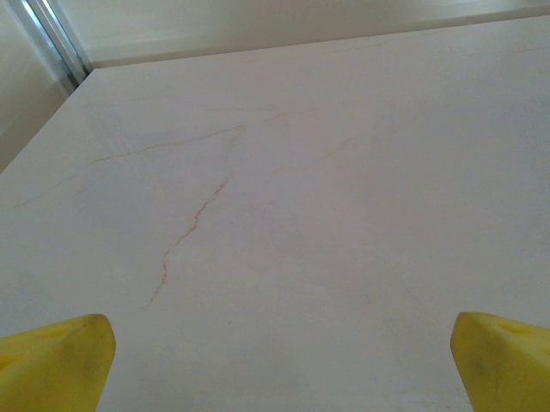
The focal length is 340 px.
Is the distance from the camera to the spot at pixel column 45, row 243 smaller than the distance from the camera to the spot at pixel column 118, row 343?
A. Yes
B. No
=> B.
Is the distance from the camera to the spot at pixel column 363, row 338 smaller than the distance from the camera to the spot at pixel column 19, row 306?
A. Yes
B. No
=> A.
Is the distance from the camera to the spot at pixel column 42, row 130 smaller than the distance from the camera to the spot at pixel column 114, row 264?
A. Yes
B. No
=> B.
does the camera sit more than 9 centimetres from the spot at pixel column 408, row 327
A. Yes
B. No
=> A.
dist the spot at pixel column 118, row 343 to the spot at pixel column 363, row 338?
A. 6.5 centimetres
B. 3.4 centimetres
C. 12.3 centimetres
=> C.
